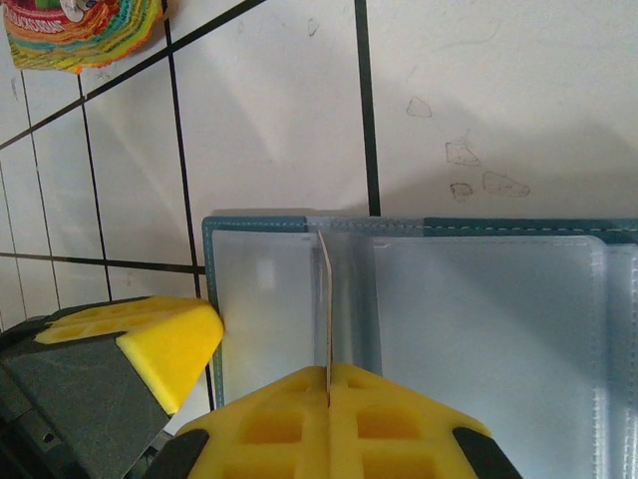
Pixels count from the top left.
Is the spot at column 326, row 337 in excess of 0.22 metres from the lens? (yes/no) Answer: no
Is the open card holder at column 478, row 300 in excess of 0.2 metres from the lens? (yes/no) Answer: no
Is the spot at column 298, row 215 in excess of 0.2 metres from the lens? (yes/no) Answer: no
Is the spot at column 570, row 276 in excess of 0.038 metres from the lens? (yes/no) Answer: yes
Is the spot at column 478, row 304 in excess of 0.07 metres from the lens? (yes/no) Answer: yes
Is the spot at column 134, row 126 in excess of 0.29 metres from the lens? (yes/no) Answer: no
